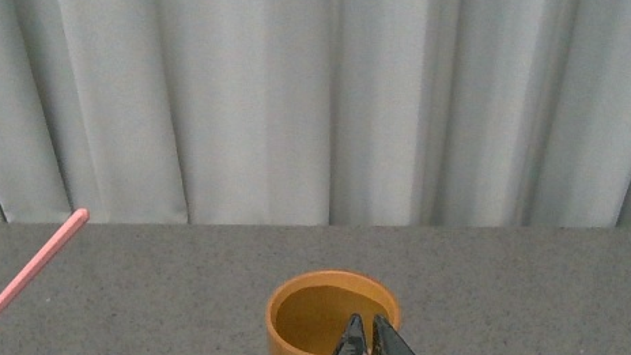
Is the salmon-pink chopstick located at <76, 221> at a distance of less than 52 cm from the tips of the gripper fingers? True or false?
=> true
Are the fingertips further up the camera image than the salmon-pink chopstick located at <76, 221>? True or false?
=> false
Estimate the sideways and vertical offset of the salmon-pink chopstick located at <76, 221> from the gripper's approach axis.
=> 13.4 cm left, 8.4 cm down
